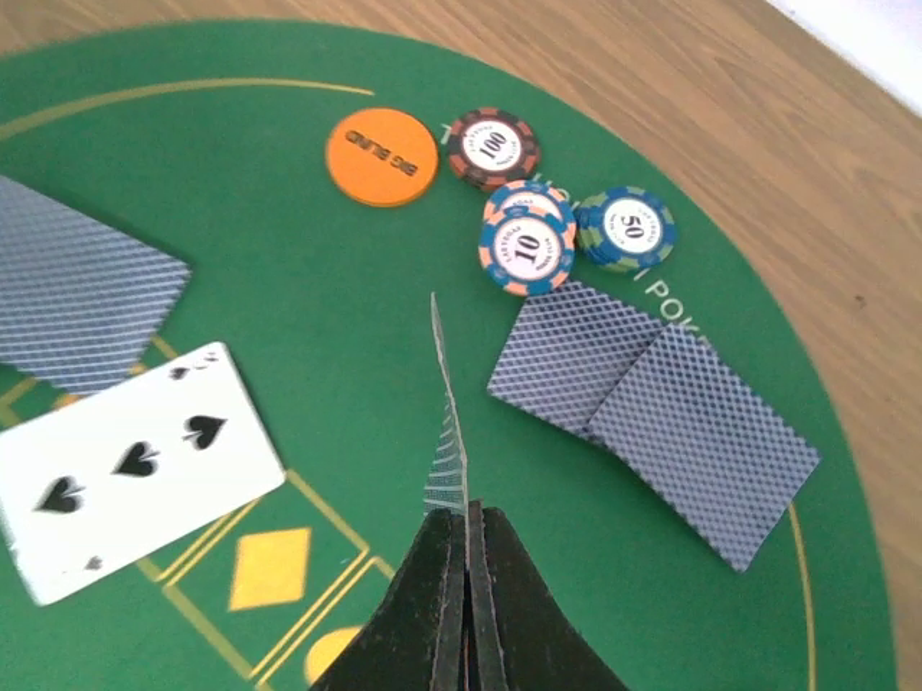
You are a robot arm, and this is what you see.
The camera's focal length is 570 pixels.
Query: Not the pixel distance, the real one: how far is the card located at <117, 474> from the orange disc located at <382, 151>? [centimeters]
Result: Roughly 16.5cm
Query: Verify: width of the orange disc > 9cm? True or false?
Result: False
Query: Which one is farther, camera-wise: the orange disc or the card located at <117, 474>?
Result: The orange disc
